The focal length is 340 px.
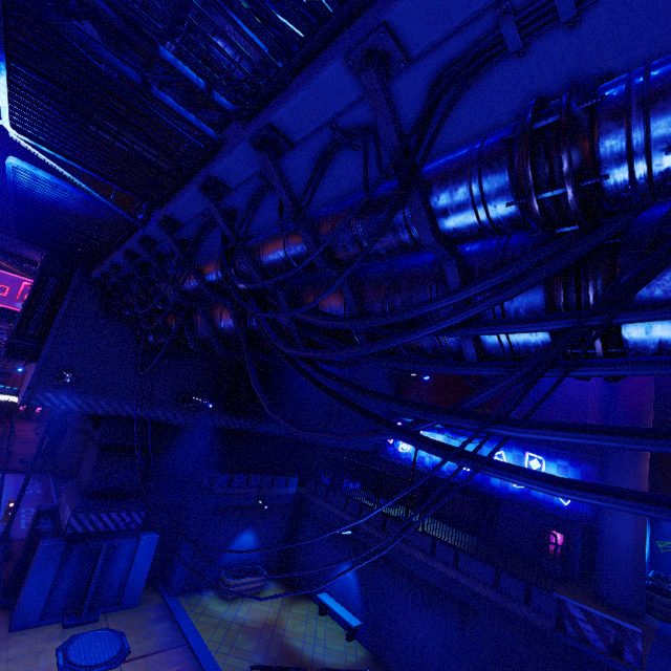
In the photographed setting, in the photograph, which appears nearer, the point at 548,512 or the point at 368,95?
the point at 368,95

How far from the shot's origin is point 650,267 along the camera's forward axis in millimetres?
2430

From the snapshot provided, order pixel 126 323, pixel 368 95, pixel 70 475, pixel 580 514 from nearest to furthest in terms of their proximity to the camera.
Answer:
pixel 368 95 → pixel 126 323 → pixel 580 514 → pixel 70 475

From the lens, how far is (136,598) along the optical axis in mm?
13773

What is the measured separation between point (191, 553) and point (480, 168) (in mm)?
18609

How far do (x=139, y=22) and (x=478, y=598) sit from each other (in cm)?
1662

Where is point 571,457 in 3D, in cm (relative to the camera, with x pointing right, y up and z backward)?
(1162, -600, -1648)

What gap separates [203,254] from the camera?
7672 mm

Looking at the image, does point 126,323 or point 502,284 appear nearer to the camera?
point 502,284

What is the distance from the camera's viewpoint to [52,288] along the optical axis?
12305 millimetres

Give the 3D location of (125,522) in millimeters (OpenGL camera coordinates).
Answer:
(-8762, -7801, -13984)

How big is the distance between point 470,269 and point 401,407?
5.43ft

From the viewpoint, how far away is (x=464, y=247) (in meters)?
3.82

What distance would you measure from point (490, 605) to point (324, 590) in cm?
835

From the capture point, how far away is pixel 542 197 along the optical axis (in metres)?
2.43

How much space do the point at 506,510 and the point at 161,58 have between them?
73.4 ft

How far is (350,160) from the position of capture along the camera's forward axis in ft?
12.6

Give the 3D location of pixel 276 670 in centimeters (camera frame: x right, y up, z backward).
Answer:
(-168, -952, -954)

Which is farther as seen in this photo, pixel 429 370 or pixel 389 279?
pixel 389 279

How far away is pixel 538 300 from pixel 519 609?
42.6ft

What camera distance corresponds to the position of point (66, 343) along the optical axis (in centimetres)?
1219

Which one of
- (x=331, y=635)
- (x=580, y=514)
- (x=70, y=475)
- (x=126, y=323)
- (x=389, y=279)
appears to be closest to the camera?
(x=389, y=279)

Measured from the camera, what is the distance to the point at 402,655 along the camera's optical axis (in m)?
13.2
